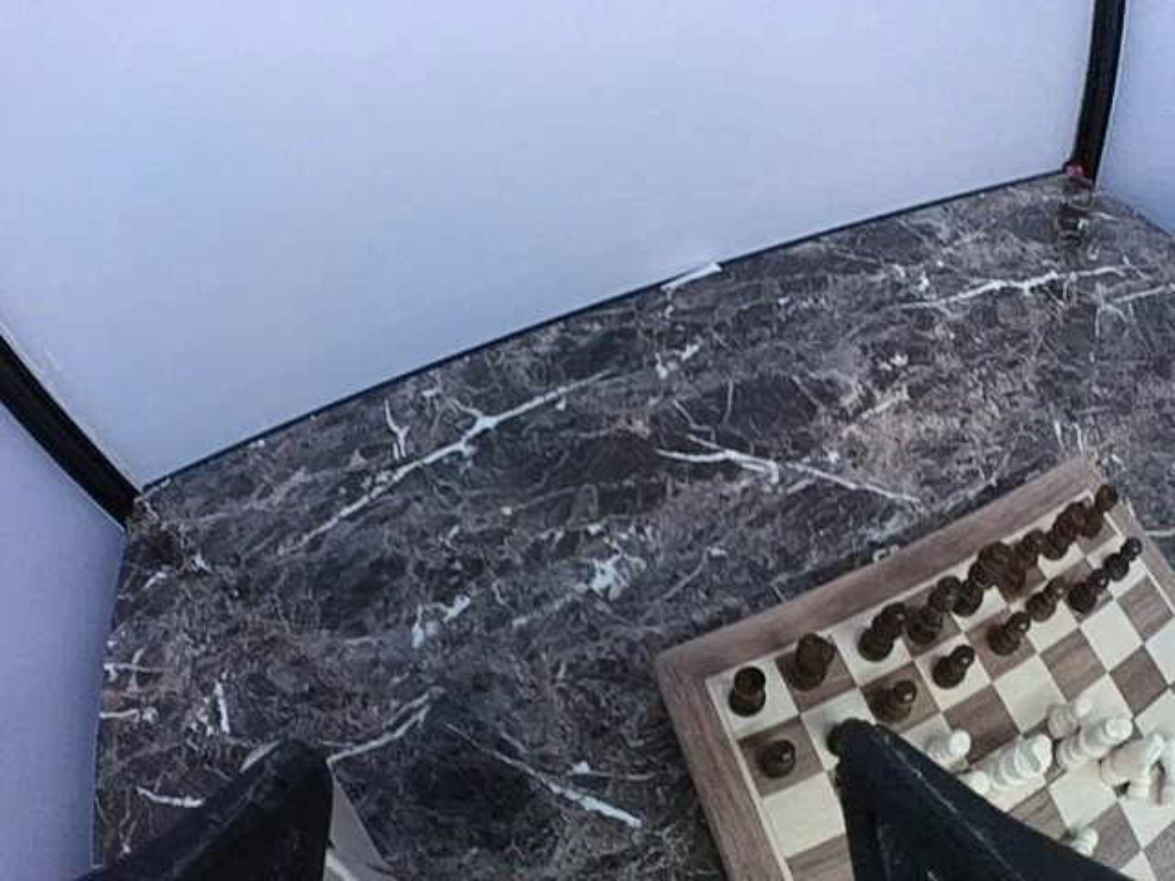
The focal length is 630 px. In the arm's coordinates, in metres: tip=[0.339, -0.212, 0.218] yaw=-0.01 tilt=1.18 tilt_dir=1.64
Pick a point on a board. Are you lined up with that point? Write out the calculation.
Board: at (777, 830)
Spot straight below the gripper: (670, 867)
Error right in the image ≈ 0.049 m
Error up in the image ≈ 0.008 m
Image right, in the arm's axes = (cos(yaw), sin(yaw)) = (cos(-0.01), sin(-0.01)) = (1.000, -0.010)
Image up, in the arm's axes = (-sin(yaw), cos(yaw)) = (0.010, 1.000)
Move = error right · image right + error up · image up = 0.049 · (1.000, -0.010) + 0.008 · (0.010, 1.000) = (0.049, 0.008) m
New position = tip + move = (0.339, -0.212) + (0.049, 0.008) = (0.388, -0.204) m
Length of the move = √(0.049² + 0.008²) = 0.050 m
Lined up (within 0.02 m)? 0.050 ≥ 0.02, so no
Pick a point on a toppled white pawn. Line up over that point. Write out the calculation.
Toppled white pawn: at (1067, 716)
Spot straight below the gripper: (670, 867)
Error right in the image ≈ 0.194 m
Error up in the image ≈ 0.026 m
Image right, in the arm's axes = (cos(yaw), sin(yaw)) = (cos(-0.01), sin(-0.01)) = (1.000, -0.010)
Image up, in the arm's axes = (-sin(yaw), cos(yaw)) = (0.010, 1.000)
Move = error right · image right + error up · image up = 0.194 · (1.000, -0.010) + 0.026 · (0.010, 1.000) = (0.194, 0.024) m
New position = tip + move = (0.339, -0.212) + (0.194, 0.024) = (0.533, -0.188) m
Length of the move = √(0.194² + 0.024²) = 0.195 m
Lined up already (within 0.02 m)? 0.195 ≥ 0.02, so no
